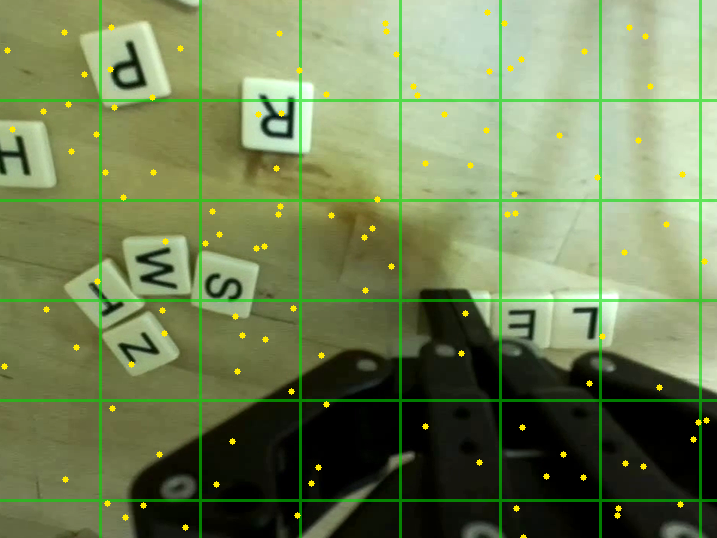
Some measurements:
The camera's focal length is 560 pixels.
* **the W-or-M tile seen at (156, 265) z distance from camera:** 16.9 centimeters
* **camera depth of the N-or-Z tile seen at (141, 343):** 18.2 centimeters
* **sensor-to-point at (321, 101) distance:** 15.1 centimeters
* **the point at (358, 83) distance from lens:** 14.8 centimeters
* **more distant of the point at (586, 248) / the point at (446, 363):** the point at (586, 248)
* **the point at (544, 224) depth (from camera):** 16.4 centimeters
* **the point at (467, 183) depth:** 15.9 centimeters
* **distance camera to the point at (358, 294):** 17.6 centimeters
